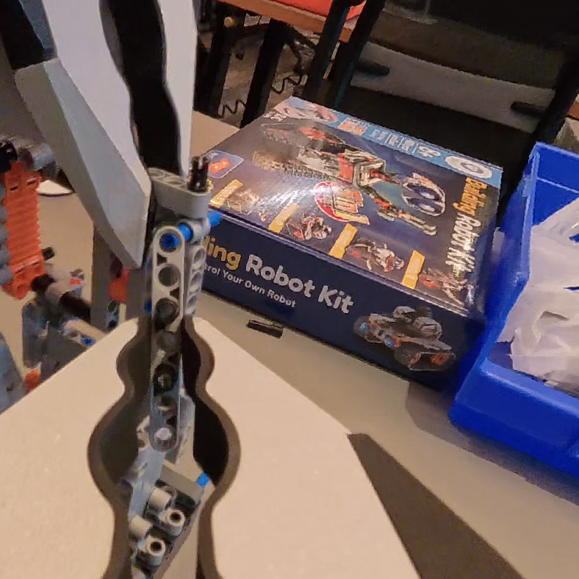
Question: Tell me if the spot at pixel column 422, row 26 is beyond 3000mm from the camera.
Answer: no

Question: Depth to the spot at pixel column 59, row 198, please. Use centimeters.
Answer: 47.3

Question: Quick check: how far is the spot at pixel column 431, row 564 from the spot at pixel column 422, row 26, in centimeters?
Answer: 139.2

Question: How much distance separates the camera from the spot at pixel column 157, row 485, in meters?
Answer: 0.203

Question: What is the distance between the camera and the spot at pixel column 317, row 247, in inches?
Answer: 15.5

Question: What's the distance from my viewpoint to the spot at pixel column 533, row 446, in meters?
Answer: 0.368

